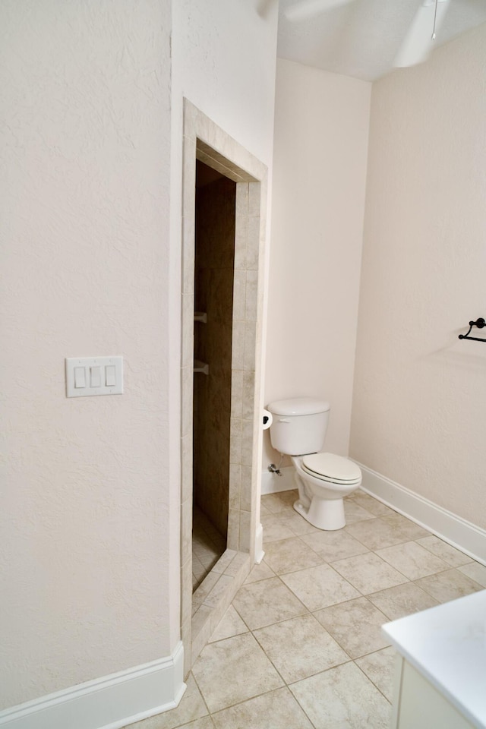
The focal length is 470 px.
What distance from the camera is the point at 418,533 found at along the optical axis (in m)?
2.81

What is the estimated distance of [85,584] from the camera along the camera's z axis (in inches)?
56.7

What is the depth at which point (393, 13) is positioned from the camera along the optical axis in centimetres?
230

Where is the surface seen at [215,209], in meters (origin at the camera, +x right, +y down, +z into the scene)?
(-0.15, -0.86, 2.62)

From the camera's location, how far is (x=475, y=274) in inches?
98.1

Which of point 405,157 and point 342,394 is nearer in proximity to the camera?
point 405,157

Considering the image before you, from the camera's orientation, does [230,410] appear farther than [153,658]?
Yes

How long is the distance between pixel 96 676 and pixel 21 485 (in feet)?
2.29

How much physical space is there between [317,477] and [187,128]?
1968mm

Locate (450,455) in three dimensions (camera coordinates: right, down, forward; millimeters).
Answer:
(1175, 513, 2672)

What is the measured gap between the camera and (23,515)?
1.32 metres

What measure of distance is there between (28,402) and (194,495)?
1985 mm

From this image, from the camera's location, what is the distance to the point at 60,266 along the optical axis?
127cm

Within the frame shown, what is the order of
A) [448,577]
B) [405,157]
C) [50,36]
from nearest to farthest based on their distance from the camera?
[50,36] < [448,577] < [405,157]

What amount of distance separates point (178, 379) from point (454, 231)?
1.90 meters

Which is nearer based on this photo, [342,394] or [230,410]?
[230,410]

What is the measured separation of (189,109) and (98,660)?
175cm

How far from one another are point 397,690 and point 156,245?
122 cm

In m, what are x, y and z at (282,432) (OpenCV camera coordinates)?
(0.25, 0.43, 3.00)

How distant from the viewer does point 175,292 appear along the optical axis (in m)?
1.47

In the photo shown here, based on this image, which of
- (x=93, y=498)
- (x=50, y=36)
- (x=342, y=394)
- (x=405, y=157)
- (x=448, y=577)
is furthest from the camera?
(x=342, y=394)

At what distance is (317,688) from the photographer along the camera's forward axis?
5.58 ft

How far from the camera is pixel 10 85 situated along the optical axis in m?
1.15
